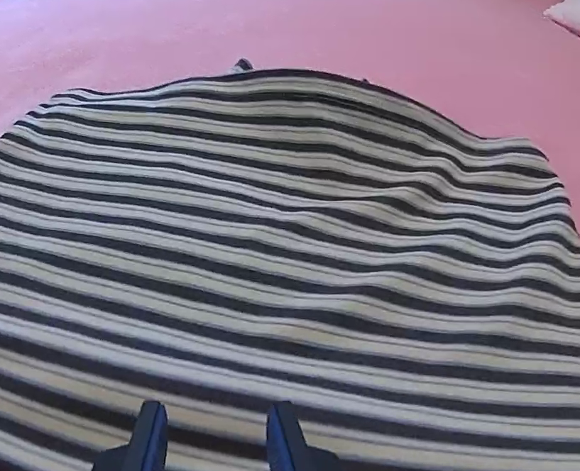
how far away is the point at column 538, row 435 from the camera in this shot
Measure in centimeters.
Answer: Roughly 15.5 centimeters.
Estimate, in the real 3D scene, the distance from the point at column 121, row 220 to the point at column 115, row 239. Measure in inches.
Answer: Roughly 0.6 inches.
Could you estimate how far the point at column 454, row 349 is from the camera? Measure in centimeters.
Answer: Roughly 18.8 centimeters.
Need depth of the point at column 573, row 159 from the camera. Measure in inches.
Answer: Roughly 13.6 inches.
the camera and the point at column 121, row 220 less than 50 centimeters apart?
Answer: Yes.
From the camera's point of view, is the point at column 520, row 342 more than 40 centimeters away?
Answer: No.
